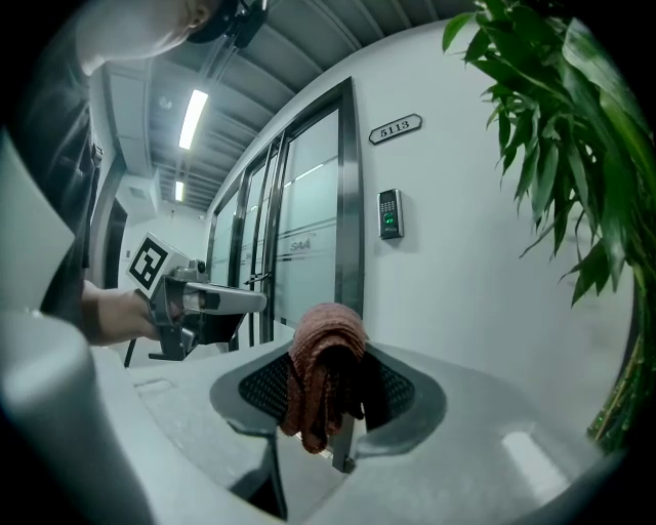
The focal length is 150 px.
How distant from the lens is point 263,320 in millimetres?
1107

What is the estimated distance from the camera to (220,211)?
3.012 meters

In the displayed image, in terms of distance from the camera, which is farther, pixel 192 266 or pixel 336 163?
pixel 336 163

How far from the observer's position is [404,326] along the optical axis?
48.1 cm

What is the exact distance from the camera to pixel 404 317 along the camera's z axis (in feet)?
1.593

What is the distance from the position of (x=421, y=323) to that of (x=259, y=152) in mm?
2273

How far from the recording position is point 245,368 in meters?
0.052

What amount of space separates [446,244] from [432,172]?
27.9 cm

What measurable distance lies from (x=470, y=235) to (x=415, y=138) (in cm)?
46.9

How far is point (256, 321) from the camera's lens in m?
1.202

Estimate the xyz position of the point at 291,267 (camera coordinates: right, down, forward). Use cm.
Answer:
(-25.1, 3.1, 101.7)

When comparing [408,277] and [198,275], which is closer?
[198,275]

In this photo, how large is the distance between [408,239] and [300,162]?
1.084m

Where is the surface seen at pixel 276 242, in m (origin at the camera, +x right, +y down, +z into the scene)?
(-0.413, -0.156, 1.166)

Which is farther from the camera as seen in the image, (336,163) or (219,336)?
(336,163)

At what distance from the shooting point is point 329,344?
6.8 cm

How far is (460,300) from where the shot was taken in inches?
14.94

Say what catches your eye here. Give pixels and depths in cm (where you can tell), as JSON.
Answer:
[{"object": "cloth", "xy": [326, 362]}, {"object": "room number plate", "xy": [395, 127], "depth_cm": 56.7}]
